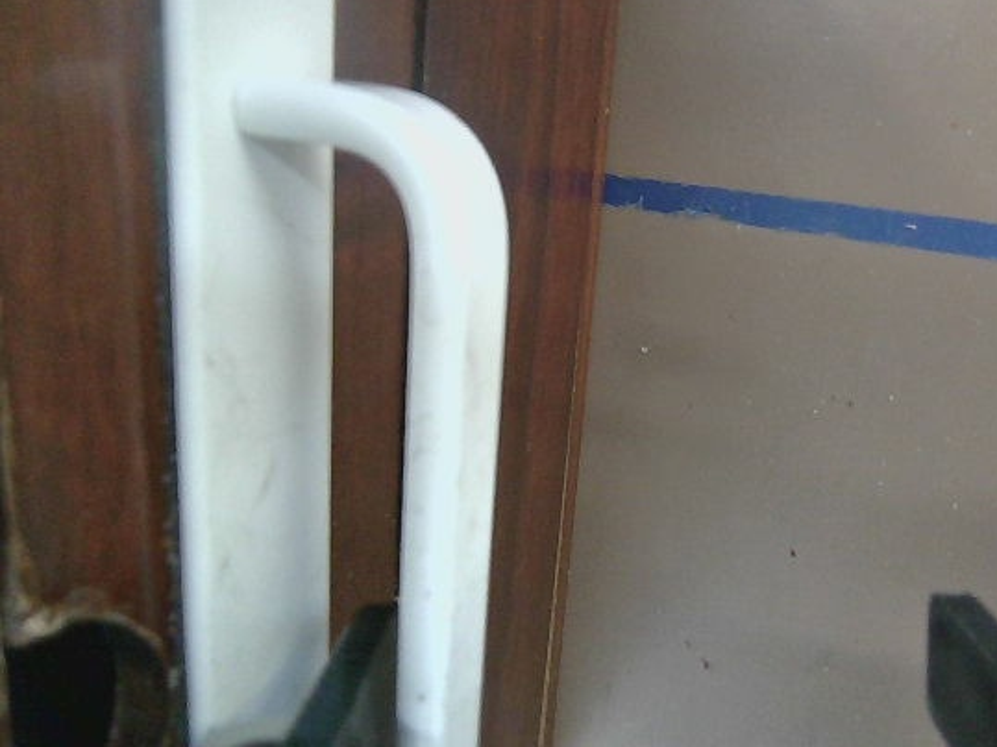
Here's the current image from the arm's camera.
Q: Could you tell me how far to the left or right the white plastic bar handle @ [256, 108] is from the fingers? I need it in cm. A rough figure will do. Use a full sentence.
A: The left-right offset of the white plastic bar handle @ [256, 108] with respect to the end effector is 5 cm to the left.
